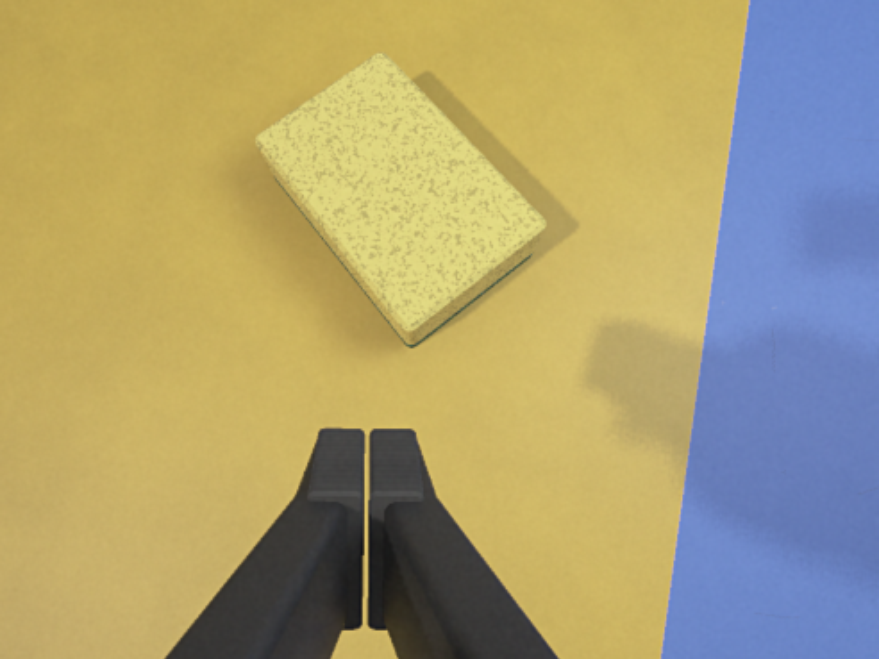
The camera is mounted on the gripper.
TCP lateral offset to the sponge at (x=401, y=197) ... Right 12 mm
TCP lateral offset to point (x=758, y=199) ... Right 173 mm
TCP lateral offset to point (x=399, y=240) ... Right 11 mm
end effector to the sponge at (x=401, y=197) axial ... 144 mm
EE vertical move in image to aim at the sponge at (x=401, y=197) ... Up
